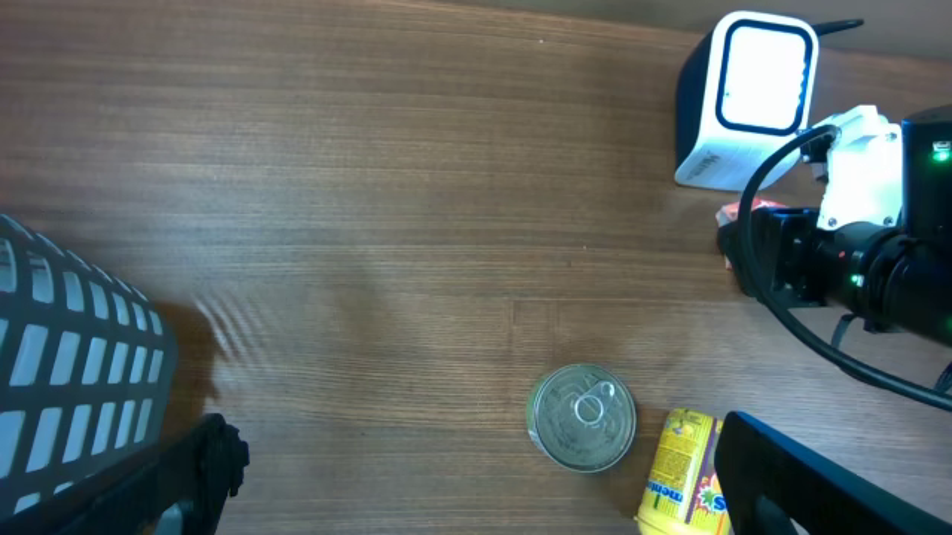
Lining the jaws up with the yellow container near (682, 510) requires a translation of 13.7 cm to the right and 21.1 cm down.
The distance between the camera and the yellow container near (682, 510) comes out to 31.7 cm.
The along-axis distance from the fingertips to the can near (580, 409) works out to 19.6 cm.
The lateral correction needed for the can near (580, 409) is to the right.
